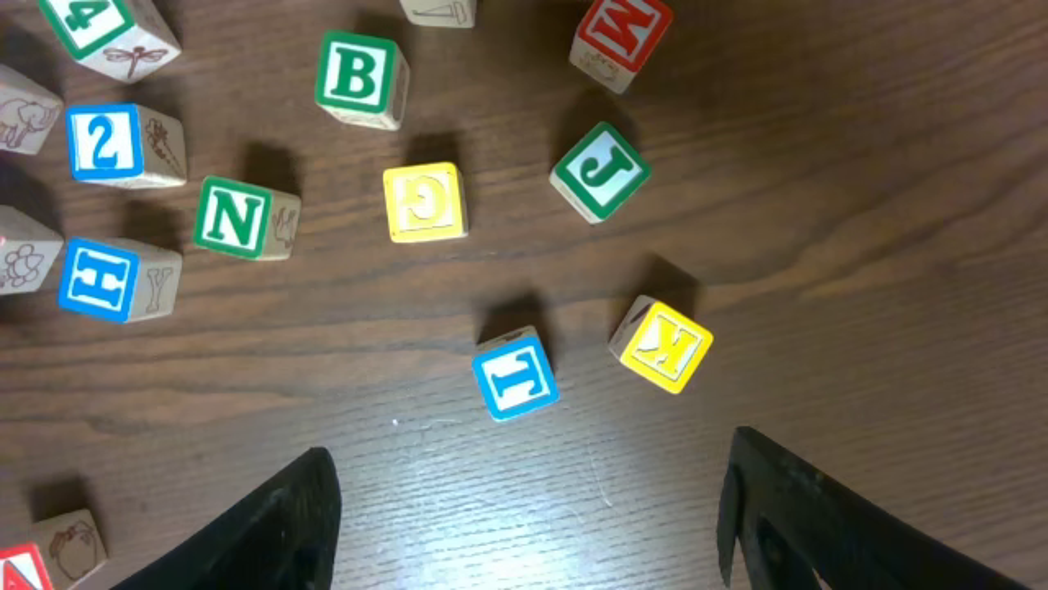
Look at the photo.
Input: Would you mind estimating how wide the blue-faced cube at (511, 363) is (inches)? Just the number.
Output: 1.2
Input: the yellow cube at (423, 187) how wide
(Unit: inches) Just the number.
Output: 1.2
